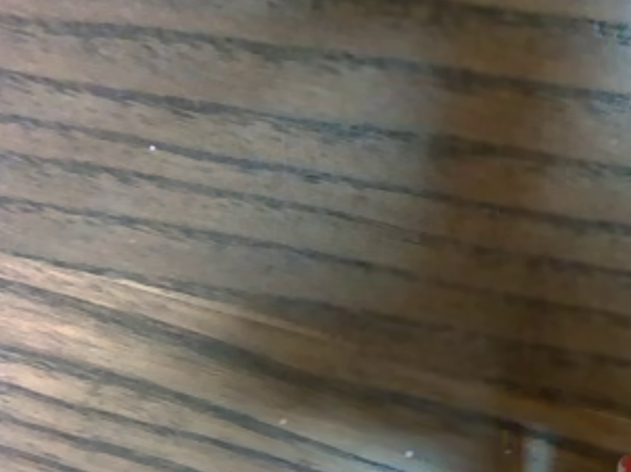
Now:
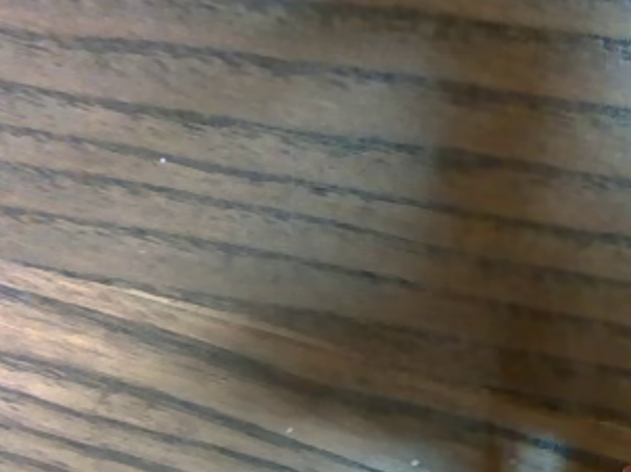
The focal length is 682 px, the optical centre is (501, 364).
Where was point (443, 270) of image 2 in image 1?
[438, 259]
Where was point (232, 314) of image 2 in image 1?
[225, 304]
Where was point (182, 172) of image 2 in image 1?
[172, 160]
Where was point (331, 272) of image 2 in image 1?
[324, 261]
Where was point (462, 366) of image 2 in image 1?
[457, 356]
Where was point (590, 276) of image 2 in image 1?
[585, 265]
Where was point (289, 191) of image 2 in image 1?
[281, 179]
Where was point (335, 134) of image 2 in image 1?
[327, 121]
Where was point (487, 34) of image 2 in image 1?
[481, 19]
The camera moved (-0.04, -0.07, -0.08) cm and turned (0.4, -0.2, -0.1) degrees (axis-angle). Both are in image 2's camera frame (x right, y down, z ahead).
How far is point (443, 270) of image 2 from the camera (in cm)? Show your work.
In image 1: (438, 259)
Lens distortion: small
Corrected for the turn = (438, 259) rotated by (-0.4, 0.2, 0.1) degrees = (441, 264)
Disparity in y = 264 - 270 = -6 px, too small to triangulate
Estimated depth: about 9.1 cm
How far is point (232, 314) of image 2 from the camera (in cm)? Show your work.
In image 1: (225, 304)
Lens distortion: small
Corrected for the turn = (225, 304) rotated by (-0.4, 0.2, 0.1) degrees = (228, 308)
Disparity in y = 308 - 314 = -6 px, too small to triangulate
Estimated depth: about 9.5 cm
